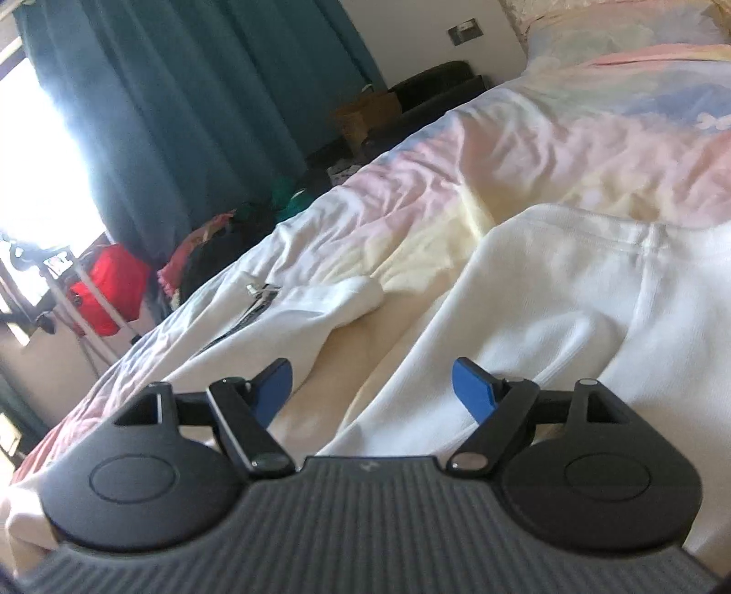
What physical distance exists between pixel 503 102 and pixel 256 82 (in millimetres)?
1223

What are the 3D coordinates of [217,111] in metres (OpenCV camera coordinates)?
(-0.678, -0.761, 1.243)

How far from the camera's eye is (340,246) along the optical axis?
374mm

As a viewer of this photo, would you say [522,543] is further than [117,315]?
No

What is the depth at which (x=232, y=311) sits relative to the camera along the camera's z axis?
36.9cm

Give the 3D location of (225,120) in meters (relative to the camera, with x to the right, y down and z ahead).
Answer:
(-0.645, -0.724, 1.271)

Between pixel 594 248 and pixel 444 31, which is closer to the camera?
pixel 594 248

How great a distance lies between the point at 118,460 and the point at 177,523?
2.1 centimetres

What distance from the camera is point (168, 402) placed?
72 millimetres

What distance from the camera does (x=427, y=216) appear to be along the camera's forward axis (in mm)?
337

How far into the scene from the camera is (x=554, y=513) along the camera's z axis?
1.53 inches

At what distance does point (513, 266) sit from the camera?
0.177 metres

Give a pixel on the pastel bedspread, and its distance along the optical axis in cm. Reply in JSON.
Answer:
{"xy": [526, 151], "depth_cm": 36.0}

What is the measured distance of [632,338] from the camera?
117 mm

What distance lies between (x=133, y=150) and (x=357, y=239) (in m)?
1.318

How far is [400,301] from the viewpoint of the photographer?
0.246m

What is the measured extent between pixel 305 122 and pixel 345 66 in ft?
1.335

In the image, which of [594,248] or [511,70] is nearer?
[594,248]
